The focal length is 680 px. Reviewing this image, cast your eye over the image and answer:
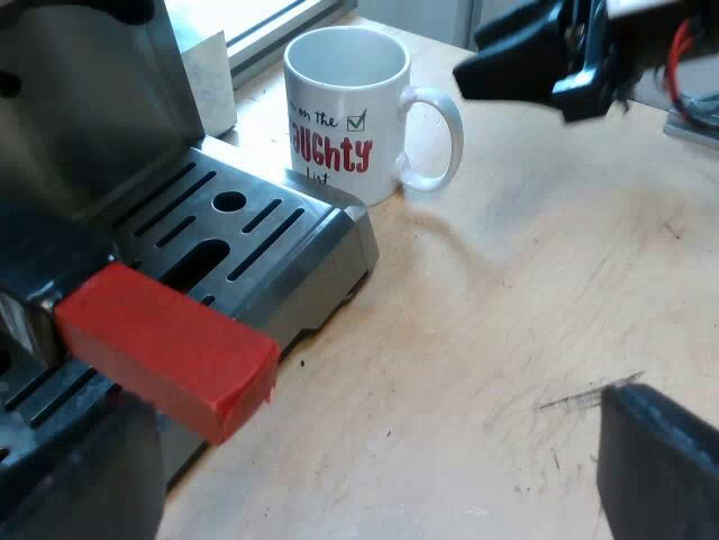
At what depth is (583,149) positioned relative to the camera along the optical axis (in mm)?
535

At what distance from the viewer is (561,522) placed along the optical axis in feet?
1.058

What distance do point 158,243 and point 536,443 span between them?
0.224 m

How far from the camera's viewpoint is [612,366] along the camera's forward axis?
15.27 inches

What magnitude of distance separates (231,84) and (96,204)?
18.1cm

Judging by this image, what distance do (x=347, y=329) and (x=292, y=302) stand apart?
0.058 meters

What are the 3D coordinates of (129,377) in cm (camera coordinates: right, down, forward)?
(-5.1, 1.9, 14.5)

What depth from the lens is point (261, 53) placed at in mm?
592

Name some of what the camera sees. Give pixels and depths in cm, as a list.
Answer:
- white mug (344, 113): 41.7 cm

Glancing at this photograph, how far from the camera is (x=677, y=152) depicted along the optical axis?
0.535 m

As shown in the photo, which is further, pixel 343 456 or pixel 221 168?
pixel 221 168

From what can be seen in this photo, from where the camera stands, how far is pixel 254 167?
1.372 ft

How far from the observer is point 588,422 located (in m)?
0.361

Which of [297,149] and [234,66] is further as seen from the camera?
[234,66]

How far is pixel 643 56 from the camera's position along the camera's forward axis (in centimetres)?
33.9

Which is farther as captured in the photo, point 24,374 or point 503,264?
point 503,264

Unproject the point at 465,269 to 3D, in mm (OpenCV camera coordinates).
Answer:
(63, -11, 439)

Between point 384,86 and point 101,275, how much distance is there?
0.294 m
